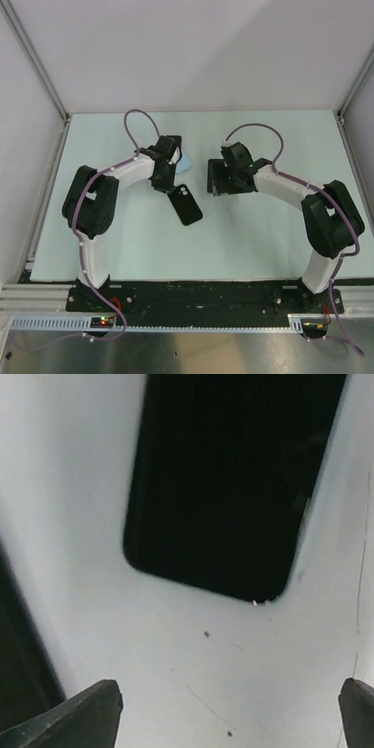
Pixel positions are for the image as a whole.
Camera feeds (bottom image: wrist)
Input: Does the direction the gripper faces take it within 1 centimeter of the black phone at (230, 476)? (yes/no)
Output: no
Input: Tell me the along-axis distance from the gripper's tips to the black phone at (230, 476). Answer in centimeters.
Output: 7.9
